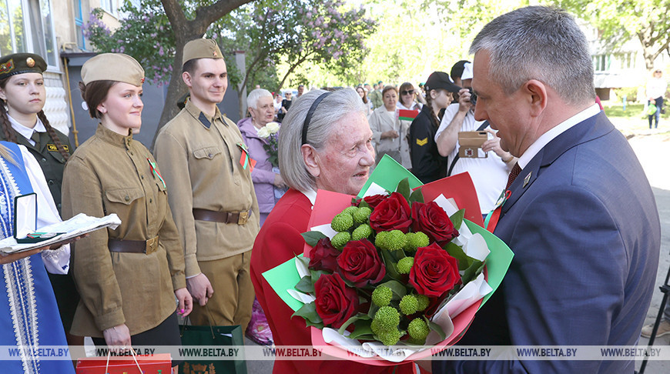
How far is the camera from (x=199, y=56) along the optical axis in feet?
12.1

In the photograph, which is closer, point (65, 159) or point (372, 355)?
point (372, 355)

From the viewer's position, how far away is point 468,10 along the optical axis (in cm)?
2112

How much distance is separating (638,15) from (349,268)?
2008 cm

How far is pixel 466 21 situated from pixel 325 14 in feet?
36.4

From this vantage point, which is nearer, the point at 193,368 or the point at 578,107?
the point at 578,107

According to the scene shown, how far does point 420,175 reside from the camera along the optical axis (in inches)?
198

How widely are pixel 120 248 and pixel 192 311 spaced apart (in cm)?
97

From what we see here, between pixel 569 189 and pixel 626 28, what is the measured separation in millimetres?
20240

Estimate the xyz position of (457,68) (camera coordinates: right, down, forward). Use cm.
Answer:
(135, -131, 523)

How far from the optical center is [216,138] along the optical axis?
349cm

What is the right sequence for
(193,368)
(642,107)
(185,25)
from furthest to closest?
(642,107) > (185,25) > (193,368)

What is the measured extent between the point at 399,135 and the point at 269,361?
458 cm

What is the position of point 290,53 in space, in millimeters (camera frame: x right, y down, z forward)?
(-1288, -3885, 13703)

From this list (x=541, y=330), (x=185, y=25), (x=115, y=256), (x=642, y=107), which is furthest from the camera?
(x=642, y=107)

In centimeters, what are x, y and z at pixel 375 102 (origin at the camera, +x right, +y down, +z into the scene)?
(124, -259, 1446)

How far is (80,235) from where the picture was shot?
6.32ft

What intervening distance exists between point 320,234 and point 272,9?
11.8 metres

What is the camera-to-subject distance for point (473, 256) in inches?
55.3

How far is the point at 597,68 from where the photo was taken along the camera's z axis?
124 feet

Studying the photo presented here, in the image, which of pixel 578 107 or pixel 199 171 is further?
pixel 199 171

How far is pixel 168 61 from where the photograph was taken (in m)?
10.1

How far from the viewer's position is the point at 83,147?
2.58 m
